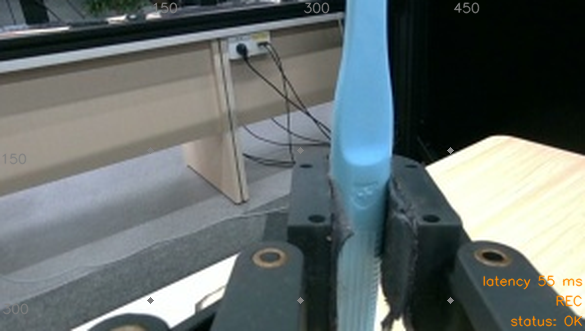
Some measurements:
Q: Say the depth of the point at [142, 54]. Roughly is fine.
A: The point at [142, 54] sits about 1.5 meters away.
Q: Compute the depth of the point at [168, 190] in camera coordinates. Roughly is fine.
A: Roughly 2.1 meters.
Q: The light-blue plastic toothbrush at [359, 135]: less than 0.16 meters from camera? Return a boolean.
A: True
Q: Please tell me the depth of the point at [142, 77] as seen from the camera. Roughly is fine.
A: About 1.5 meters.
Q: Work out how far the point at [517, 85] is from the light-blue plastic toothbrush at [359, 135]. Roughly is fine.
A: I'd say 1.2 meters.
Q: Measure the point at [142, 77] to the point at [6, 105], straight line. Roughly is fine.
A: About 0.4 meters apart.
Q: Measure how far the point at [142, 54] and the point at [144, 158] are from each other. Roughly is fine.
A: It comes to 1.1 meters.
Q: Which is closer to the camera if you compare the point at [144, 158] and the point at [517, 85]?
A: It's the point at [517, 85].
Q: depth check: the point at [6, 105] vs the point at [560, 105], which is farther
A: Probably the point at [6, 105].
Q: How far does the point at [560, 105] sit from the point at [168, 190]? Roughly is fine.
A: Around 1.7 meters.
